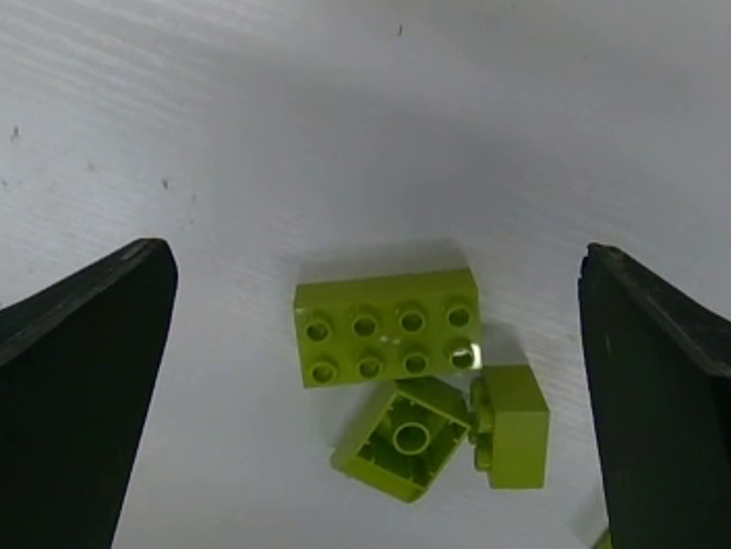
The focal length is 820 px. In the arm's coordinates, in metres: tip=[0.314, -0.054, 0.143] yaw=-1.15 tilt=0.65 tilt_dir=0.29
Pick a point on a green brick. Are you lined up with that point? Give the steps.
Green brick: pixel (411, 326)
Where the gripper would land, going straight down: (344, 129)
Gap right in the image ≈ 0.022 m
Gap up in the image ≈ -0.064 m
Image right, in the arm's axes = (cos(yaw), sin(yaw)) = (cos(-1.15), sin(-1.15)) = (0.408, -0.913)
Image up, in the arm's axes = (-sin(yaw), cos(yaw)) = (0.913, 0.408)
Move = gap right · image right + gap up · image up = 0.022 · (0.408, -0.913) + (-0.064) · (0.913, 0.408) = (-0.049, -0.046) m
Target = tip + move = (0.314, -0.054) + (-0.049, -0.046) = (0.265, -0.100) m
Length of the move = √((-0.049)² + (-0.046)²) = 0.067 m
Lined up (within 0.02 m)? 0.067 ≥ 0.02, so no
